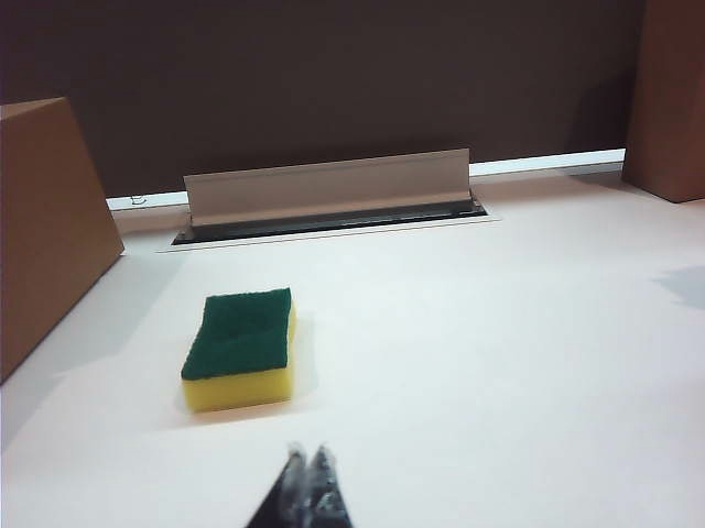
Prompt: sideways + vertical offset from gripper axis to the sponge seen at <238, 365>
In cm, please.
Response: left 7.5cm; down 15.0cm

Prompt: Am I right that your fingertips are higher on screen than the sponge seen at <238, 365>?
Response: no

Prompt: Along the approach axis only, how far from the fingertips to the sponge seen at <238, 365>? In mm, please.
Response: approx. 183mm

